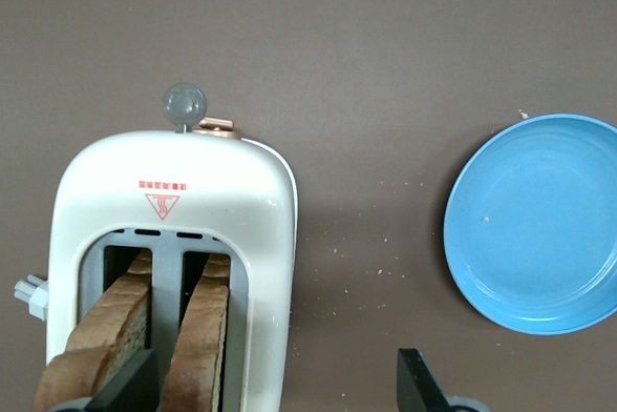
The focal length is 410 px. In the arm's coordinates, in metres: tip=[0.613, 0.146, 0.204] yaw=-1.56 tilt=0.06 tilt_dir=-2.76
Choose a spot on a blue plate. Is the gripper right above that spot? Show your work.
Blue plate: pixel (539, 225)
Going straight down, the gripper lands at: (283, 304)
Error right in the picture: about 0.233 m
Error up in the picture: about 0.008 m
Picture right, in the arm's axes = (cos(yaw), sin(yaw)) = (cos(-1.56), sin(-1.56)) = (0.011, -1.000)
Picture up, in the arm's axes = (-sin(yaw), cos(yaw)) = (1.000, 0.011)
Move = error right * picture right + error up * picture up = 0.233 * (0.011, -1.000) + 0.008 * (1.000, 0.011) = (0.011, -0.233) m
New position = tip + move = (0.613, 0.146) + (0.011, -0.233) = (0.624, -0.087) m
Length of the move = sqrt(0.011^2 + (-0.233)^2) = 0.233 m
Lined up (within 0.02 m)? 0.233 >= 0.02, so no
